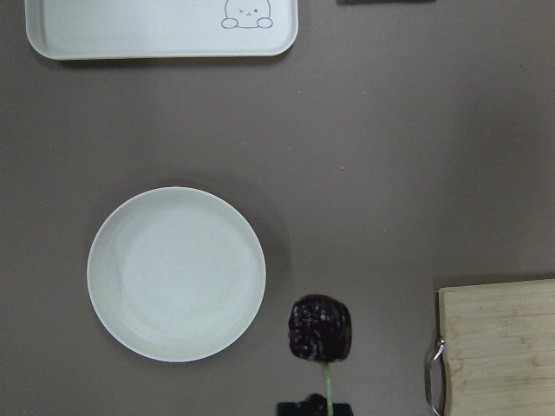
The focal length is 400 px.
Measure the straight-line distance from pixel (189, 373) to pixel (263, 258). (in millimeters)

169

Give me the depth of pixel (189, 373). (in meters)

0.480

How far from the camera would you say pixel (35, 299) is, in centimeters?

46.8

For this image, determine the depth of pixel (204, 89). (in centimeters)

47.2

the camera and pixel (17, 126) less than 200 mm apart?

No

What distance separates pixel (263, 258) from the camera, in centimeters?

45.2

